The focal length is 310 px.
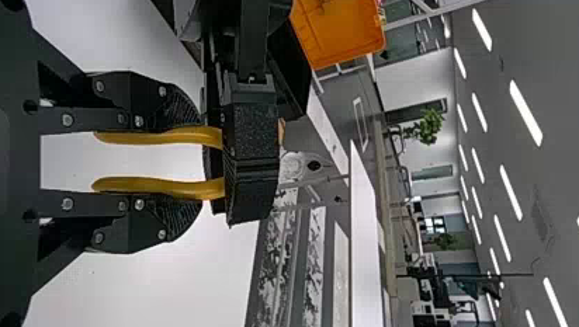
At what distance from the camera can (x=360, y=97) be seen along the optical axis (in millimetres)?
7524

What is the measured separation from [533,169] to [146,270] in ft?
19.93

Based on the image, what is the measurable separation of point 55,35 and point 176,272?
0.33m

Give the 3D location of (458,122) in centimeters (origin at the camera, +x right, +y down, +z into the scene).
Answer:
(541.8, -130.6, 959.1)

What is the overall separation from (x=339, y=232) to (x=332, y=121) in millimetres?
1797

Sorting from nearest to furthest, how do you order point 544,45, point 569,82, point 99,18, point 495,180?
point 99,18 → point 569,82 → point 544,45 → point 495,180

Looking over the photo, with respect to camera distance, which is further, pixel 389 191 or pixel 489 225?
pixel 489 225

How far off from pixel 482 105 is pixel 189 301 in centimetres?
828.1

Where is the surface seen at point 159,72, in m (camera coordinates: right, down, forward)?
(-0.204, -0.144, 0.481)

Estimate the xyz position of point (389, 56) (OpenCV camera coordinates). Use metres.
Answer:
(2.901, -3.087, 8.690)

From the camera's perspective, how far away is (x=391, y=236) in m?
6.66

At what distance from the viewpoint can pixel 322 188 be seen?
3470mm

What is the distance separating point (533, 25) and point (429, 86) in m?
4.99

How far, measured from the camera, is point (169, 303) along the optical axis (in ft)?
1.38

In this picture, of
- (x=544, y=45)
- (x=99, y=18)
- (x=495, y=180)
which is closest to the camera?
(x=99, y=18)

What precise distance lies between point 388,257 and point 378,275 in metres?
5.06

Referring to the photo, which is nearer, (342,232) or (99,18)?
(99,18)

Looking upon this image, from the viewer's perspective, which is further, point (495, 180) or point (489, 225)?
point (489, 225)

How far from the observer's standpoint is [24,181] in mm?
102

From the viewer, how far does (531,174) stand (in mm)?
4967

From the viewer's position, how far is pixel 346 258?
370.0 centimetres

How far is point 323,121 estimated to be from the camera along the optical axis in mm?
4148

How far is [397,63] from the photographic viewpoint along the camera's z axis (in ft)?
28.46
